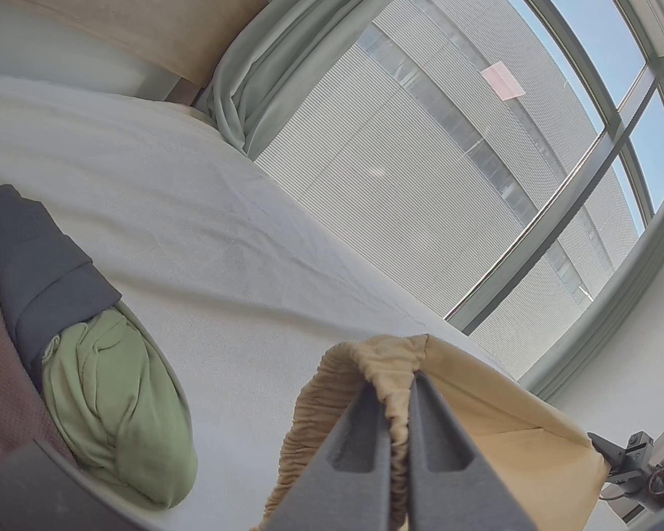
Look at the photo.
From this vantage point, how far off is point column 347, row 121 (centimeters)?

100.9 cm.

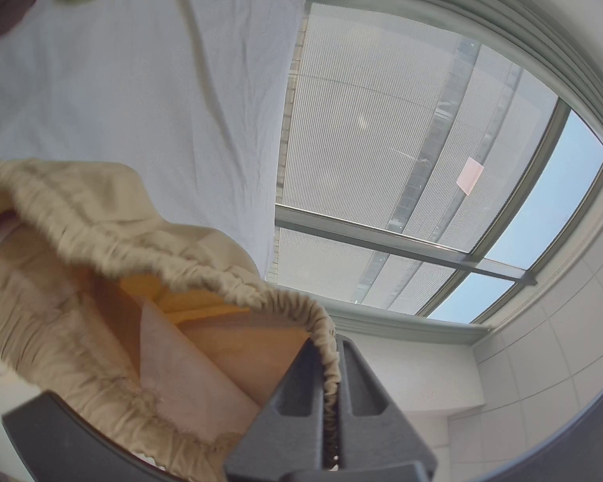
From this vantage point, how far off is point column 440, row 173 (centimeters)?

106.5 cm.

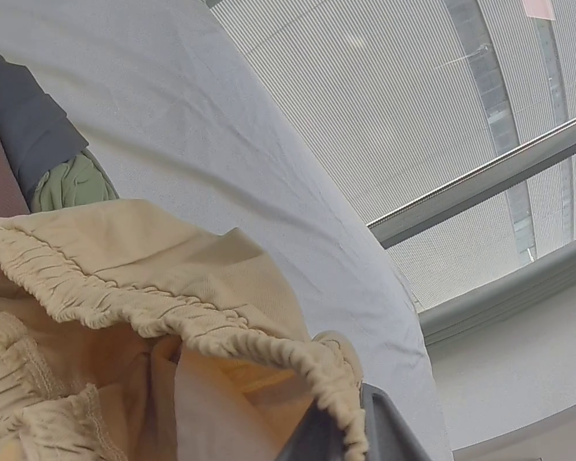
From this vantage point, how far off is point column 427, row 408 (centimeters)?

90.2 cm.

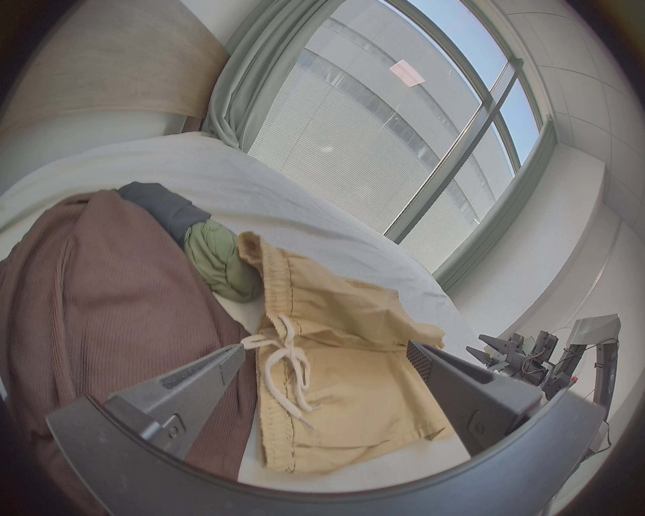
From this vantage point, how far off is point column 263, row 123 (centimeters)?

89.7 cm.

